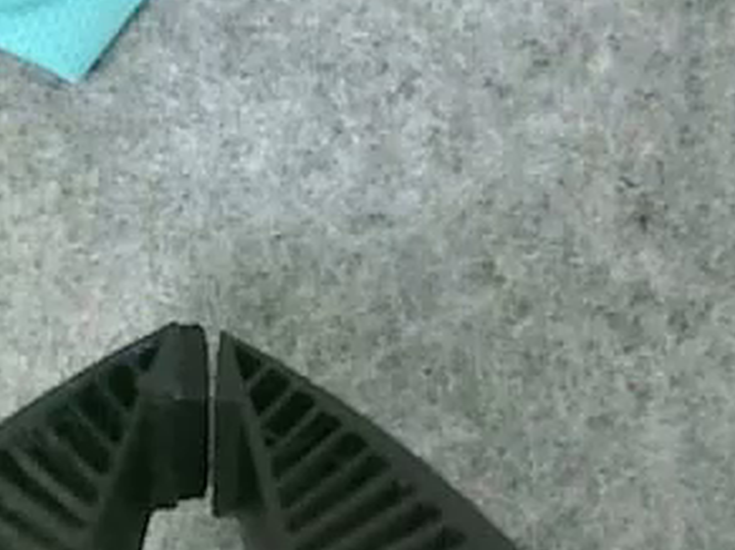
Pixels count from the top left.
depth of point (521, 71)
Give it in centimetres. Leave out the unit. 14.0
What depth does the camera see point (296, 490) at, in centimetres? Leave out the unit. 10.6
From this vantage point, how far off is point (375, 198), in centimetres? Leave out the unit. 13.8
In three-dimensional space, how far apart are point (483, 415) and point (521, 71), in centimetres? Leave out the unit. 4.2
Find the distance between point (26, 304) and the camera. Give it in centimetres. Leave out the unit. 13.5
